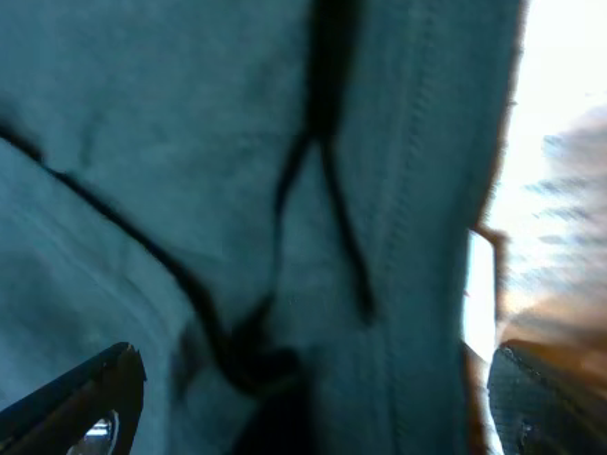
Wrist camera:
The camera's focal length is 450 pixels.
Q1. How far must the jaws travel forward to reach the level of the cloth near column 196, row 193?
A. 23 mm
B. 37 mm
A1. B. 37 mm

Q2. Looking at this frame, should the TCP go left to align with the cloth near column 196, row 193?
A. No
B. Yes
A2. B. Yes

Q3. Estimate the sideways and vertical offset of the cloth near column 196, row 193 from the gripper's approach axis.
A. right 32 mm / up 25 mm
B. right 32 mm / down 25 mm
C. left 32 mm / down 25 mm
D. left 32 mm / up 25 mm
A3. D. left 32 mm / up 25 mm

